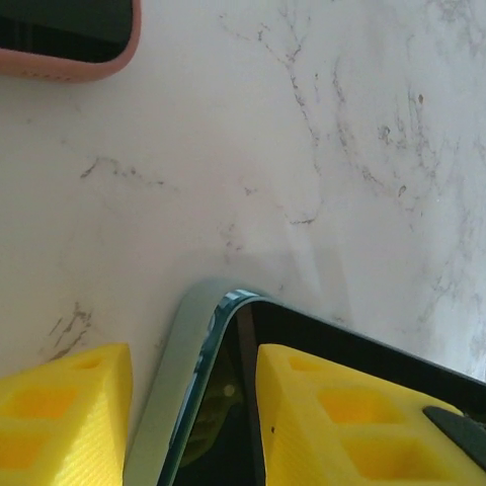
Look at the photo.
Tell me the end-effector-frame translation to the phone at pixel <74, 41>.
(A) right 2.3 cm, up 6.9 cm, forward 1.3 cm
(B) right 2.3 cm, down 6.9 cm, forward 1.3 cm
(C) left 2.3 cm, up 6.9 cm, forward 1.3 cm
(D) left 2.3 cm, down 6.9 cm, forward 1.3 cm
C
